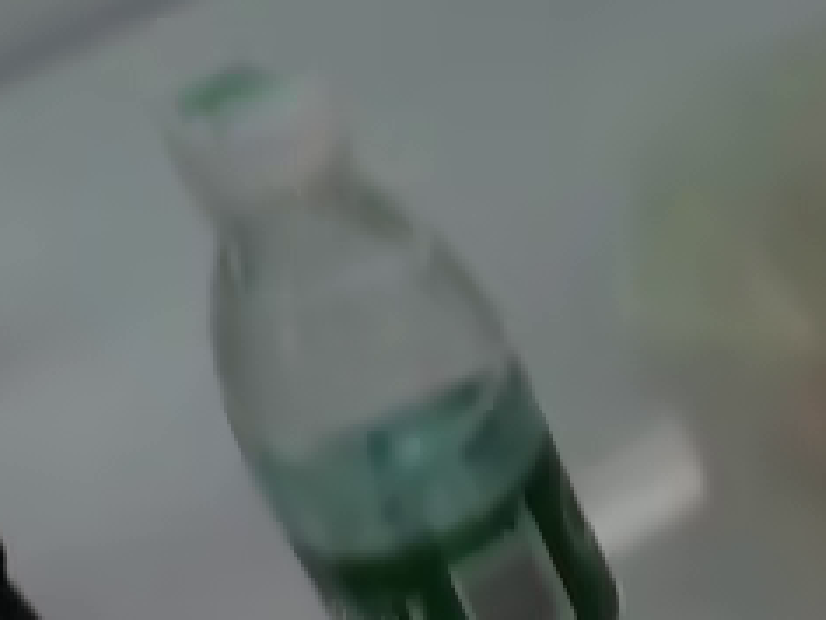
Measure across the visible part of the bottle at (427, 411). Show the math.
True size: about 5.8 cm
Endpoints: (265, 493), (521, 364)
Apparent size = sqrt((521 - 265)^2 + (493 - 364)^2) = 287 px
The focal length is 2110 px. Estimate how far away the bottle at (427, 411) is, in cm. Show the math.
Depth = focal length * true size / apparent size = 2110 * 5.8 / 287 = 42.6 cm
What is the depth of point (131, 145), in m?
0.821
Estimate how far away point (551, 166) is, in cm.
69.3
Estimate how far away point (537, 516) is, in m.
0.423
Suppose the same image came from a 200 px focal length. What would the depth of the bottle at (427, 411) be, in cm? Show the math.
Depth = focal length * true size / apparent size = 200 * 5.8 / 287 = 4.0 cm
